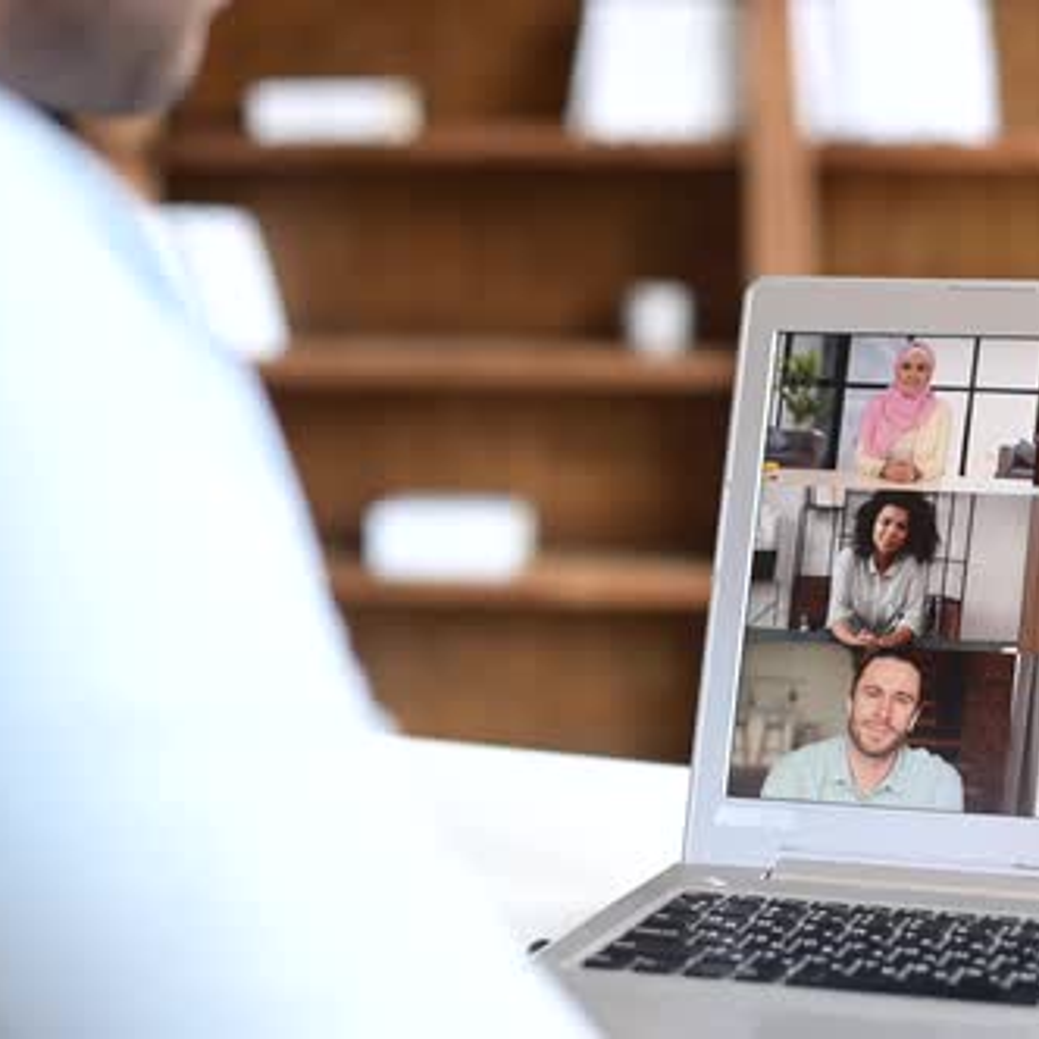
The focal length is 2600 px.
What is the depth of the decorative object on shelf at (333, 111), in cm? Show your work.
Edges: (242, 111), (425, 111)
Real size ≈ 29.6 cm
Size in the image = 425 - 242 = 183 px
Distance from the camera = focal length · real size / size in the image = 2600 · 29.6 / 183 = 420.5 cm
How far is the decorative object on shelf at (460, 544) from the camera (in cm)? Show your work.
Edges: (361, 538), (537, 538)
Real size ≈ 28.2 cm
Size in the image = 537 - 361 = 176 px
Distance from the camera = focal length · real size / size in the image = 2600 · 28.2 / 176 = 416.6 cm
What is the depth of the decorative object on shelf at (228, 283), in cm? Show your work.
Edges: (178, 204), (273, 360)
Real size ≈ 29.8 cm
Size in the image = √((273 - 178)² + (360 - 204)²) = 183 px
Distance from the camera = focal length · real size / size in the image = 2600 · 29.8 / 183 = 423.4 cm
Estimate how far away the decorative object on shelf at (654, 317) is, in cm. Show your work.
Edges: (659, 277), (659, 357)
Real size ≈ 12.7 cm
Size in the image = 357 - 277 = 80 px
Distance from the camera = focal length · real size / size in the image = 2600 · 12.7 / 80 = 412.8 cm
